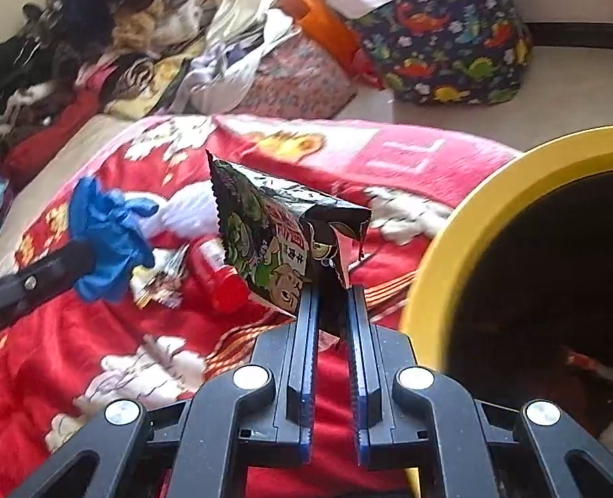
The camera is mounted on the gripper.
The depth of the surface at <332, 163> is 37.4 cm.
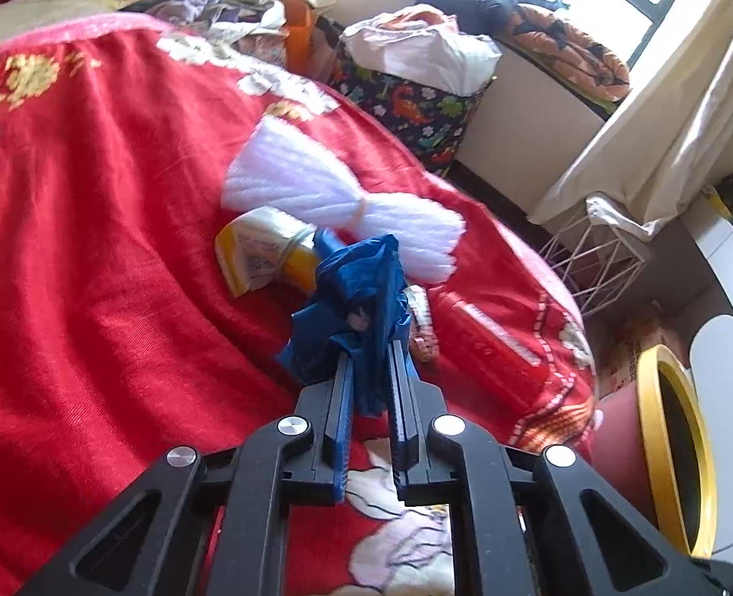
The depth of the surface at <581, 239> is 113.0 cm.
